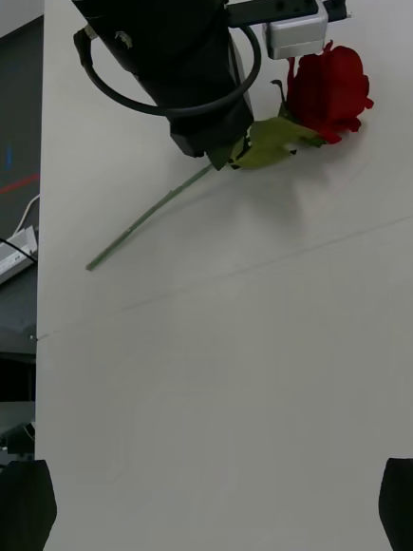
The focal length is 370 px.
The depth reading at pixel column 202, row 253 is 34.7 centimeters.
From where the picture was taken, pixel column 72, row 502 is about 29.9 centimeters away.
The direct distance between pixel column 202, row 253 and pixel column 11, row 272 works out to 133.2 centimeters.
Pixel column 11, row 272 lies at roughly 144.5 centimeters from the camera.
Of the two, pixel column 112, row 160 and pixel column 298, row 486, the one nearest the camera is pixel column 298, row 486.
